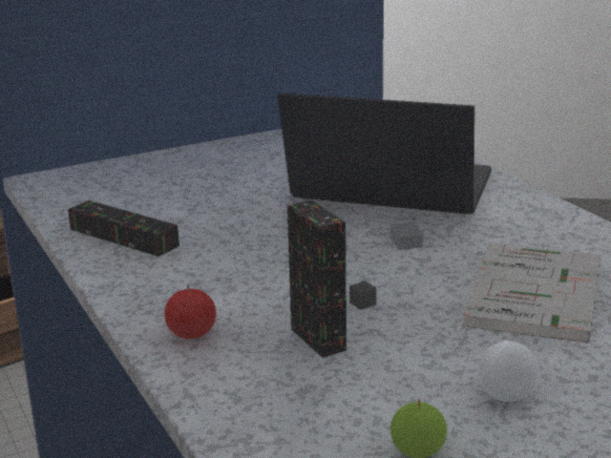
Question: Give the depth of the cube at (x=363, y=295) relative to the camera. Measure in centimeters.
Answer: 137

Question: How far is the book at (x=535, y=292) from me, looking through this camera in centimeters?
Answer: 138

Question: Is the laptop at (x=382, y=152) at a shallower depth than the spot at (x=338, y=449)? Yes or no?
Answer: no

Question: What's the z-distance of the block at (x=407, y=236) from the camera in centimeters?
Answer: 155

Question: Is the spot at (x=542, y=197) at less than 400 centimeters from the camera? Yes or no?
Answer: yes

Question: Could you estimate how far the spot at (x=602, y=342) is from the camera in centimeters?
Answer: 129

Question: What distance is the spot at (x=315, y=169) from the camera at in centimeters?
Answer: 172

